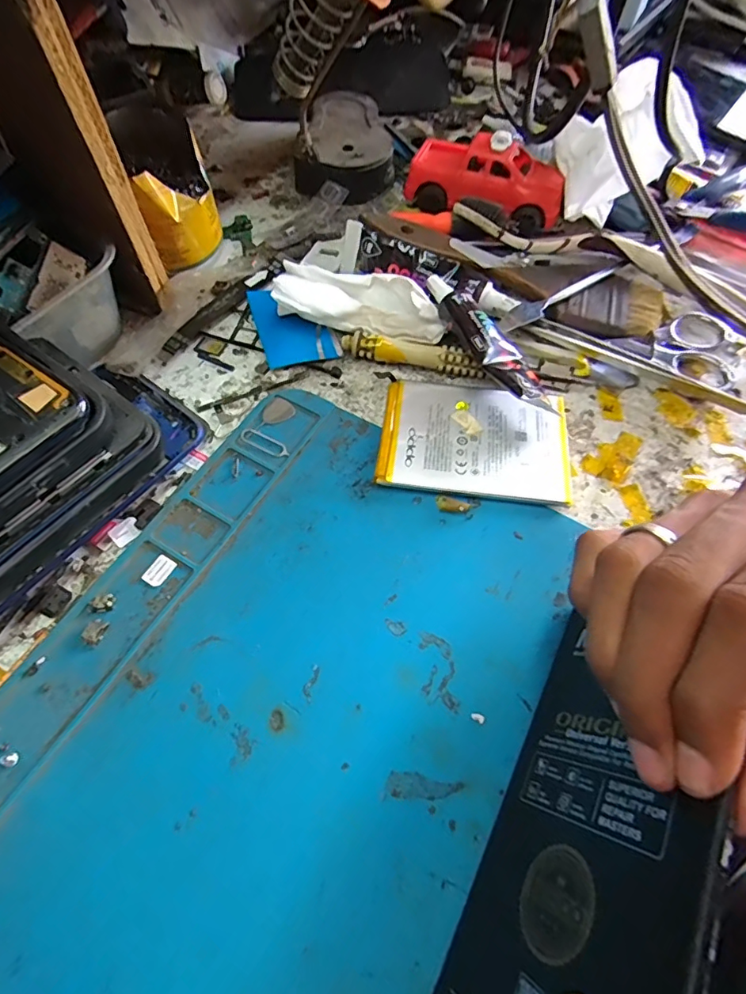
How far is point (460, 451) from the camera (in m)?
0.233
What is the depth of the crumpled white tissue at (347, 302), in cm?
26.6
